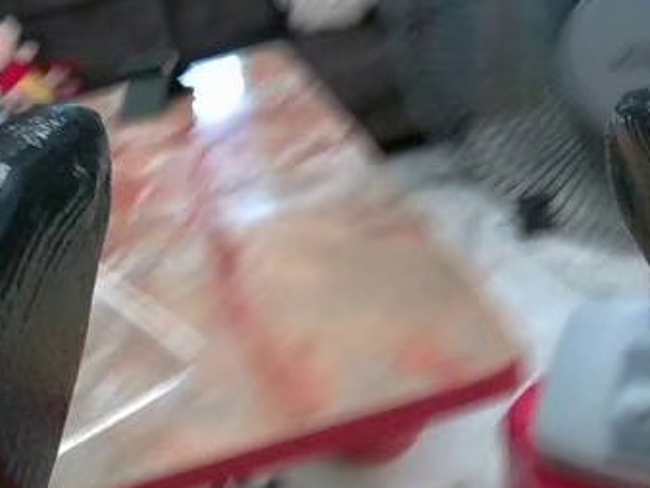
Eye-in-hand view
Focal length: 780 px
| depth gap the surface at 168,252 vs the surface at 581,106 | 99 millimetres. |
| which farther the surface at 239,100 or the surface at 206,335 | The surface at 239,100. |
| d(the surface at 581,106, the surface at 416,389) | 207 millimetres. |
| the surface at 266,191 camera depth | 633 millimetres. |
